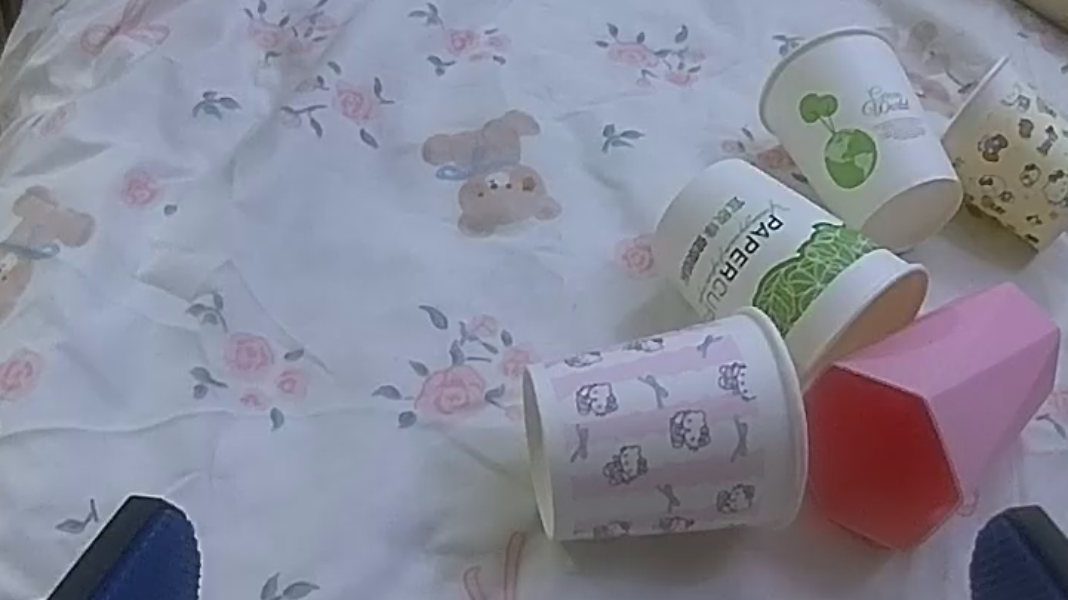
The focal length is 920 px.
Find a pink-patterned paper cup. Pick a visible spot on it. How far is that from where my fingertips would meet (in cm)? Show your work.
Where the fingertips would meet: pixel (580, 487), depth ~ 13.1 cm
Pink-patterned paper cup: pixel (679, 431), depth ~ 24.6 cm
Forward = object depth - fingertip depth = 24.6 - 13.1 = 11.5 cm
Right of the fingertips ~ 2.7 cm
Down from the fingertips ~ 1.5 cm
Distance = sqrt(forward**2 + right**2 + down**2) = sqrt(11.5**2 + 2.7**2 + 1.5**2) = 11.9 cm
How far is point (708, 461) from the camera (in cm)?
24.6
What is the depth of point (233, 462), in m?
0.278
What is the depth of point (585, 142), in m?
0.404
